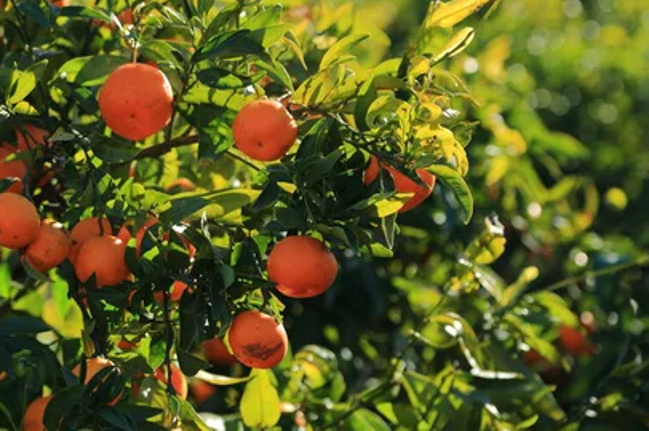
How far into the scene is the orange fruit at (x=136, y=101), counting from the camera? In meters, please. 1.39
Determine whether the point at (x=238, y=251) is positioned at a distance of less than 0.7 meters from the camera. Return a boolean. False
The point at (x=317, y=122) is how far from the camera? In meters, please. 1.40
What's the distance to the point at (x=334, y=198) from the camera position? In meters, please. 1.39
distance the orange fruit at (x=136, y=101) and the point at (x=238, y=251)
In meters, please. 0.15
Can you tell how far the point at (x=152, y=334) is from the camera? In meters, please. 1.45
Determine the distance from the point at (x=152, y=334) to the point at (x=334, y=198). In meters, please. 0.19
